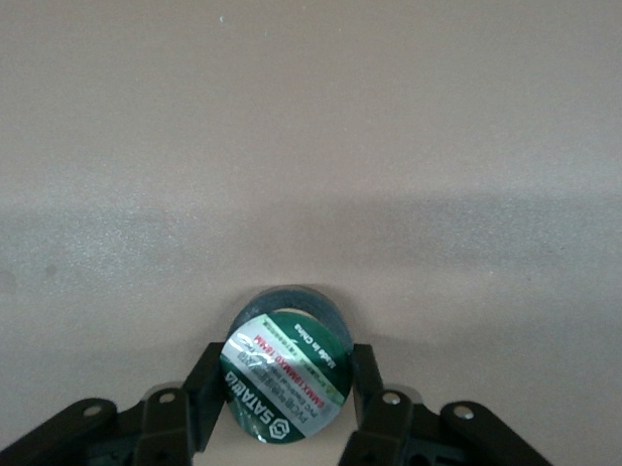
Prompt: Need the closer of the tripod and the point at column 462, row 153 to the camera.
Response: can't see any tripod

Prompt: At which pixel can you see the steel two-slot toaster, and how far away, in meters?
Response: steel two-slot toaster not found

Prompt: is there a round dark green disc here
Yes or no?
Response: yes

Prompt: From the camera, how far is the point at column 417, row 453? (Unit: meters)
Response: 0.105

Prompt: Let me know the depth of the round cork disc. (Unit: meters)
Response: no round cork disc visible

